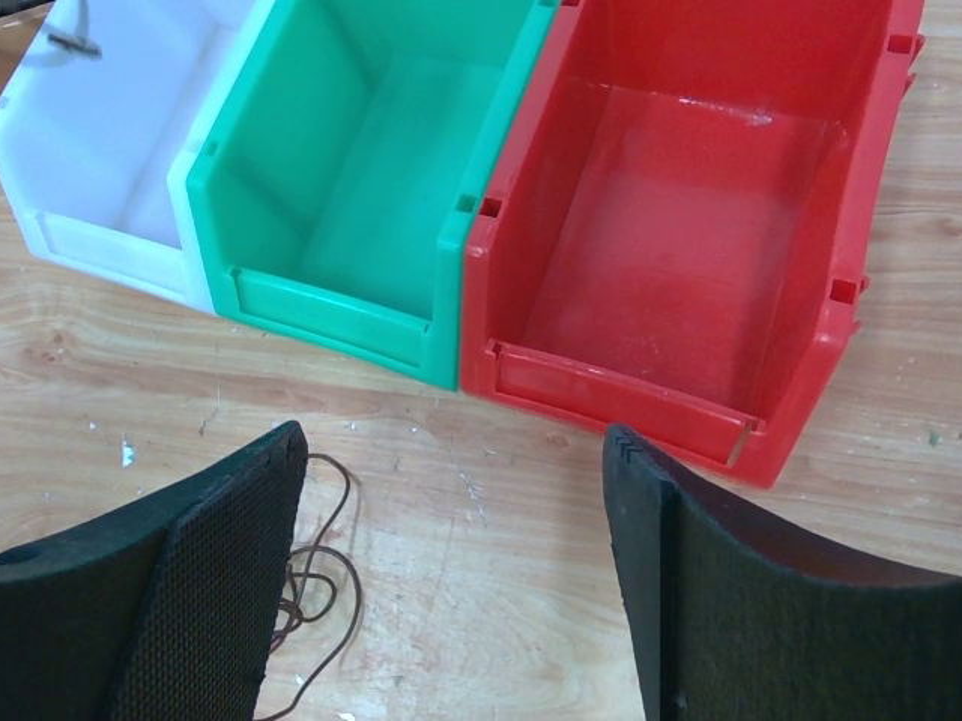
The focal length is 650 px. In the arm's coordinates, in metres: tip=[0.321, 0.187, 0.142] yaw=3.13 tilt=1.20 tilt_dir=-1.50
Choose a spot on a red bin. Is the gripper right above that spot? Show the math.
Red bin: at (666, 251)
Going straight down, the gripper lands at: (536, 501)
Gap right in the image ≈ 0.062 m
Gap up in the image ≈ 0.107 m
Image right, in the arm's axes = (cos(yaw), sin(yaw)) = (cos(3.13), sin(3.13)) = (-1.000, 0.012)
Image up, in the arm's axes = (-sin(yaw), cos(yaw)) = (-0.012, -1.000)
Move = gap right × image right + gap up × image up = 0.062 × (-1.000, 0.012) + 0.107 × (-0.012, -1.000) = (-0.063, -0.106) m
Target = tip + move = (0.321, 0.187) + (-0.063, -0.106) = (0.258, 0.081) m
Distance to move = √((-0.063)² + (-0.106)²) = 0.123 m
Lined up (within 0.02 m)? 0.123 ≥ 0.02, so no
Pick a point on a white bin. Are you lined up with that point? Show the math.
White bin: at (90, 120)
Going straight down, the gripper lands at: (536, 501)
Gap right in the image ≈ -0.216 m
Gap up in the image ≈ 0.190 m
Image right, in the arm's axes = (cos(yaw), sin(yaw)) = (cos(3.13), sin(3.13)) = (-1.000, 0.012)
Image up, in the arm's axes = (-sin(yaw), cos(yaw)) = (-0.012, -1.000)
Move = gap right × image right + gap up × image up = -0.216 × (-1.000, 0.012) + 0.190 × (-0.012, -1.000) = (0.214, -0.193) m
Target = tip + move = (0.321, 0.187) + (0.214, -0.193) = (0.535, -0.006) m
Distance to move = √(0.214² + (-0.193)²) = 0.288 m
Lined up (within 0.02 m)? 0.288 ≥ 0.02, so no
